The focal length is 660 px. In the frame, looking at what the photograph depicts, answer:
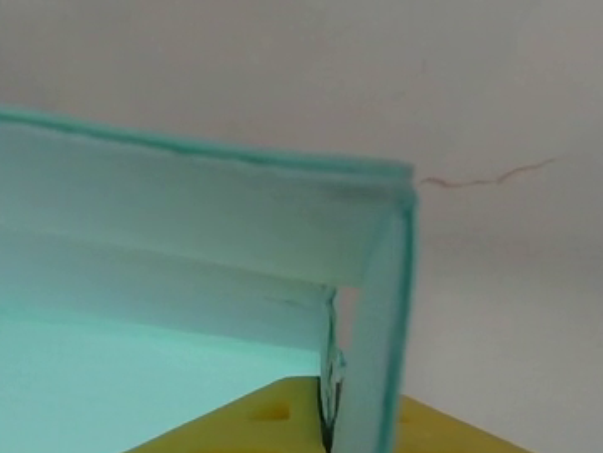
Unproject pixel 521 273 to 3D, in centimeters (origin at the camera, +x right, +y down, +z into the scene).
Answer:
(7.6, 1.6, 22.7)

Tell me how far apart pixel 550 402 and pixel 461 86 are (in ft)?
0.379

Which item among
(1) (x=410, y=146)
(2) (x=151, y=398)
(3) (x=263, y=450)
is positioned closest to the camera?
(3) (x=263, y=450)

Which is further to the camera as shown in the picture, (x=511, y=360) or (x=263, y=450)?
(x=511, y=360)

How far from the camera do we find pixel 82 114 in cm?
24.0

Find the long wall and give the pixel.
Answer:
[92, 218]

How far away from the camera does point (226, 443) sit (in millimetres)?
75

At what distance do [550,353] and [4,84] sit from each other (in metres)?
0.217

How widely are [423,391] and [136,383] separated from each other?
0.092 metres

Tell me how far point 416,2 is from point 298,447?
0.705ft

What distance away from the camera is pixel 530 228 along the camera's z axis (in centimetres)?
23.0

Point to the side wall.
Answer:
(373,331)

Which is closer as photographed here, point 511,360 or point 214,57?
point 511,360

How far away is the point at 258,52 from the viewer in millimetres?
246

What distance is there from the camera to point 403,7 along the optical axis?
0.825 ft

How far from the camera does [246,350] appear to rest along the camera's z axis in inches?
8.34

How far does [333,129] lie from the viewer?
23.9 centimetres

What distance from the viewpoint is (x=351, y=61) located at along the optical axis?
24.6 centimetres

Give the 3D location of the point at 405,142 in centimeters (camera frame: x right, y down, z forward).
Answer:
(3.8, -3.1, 23.8)
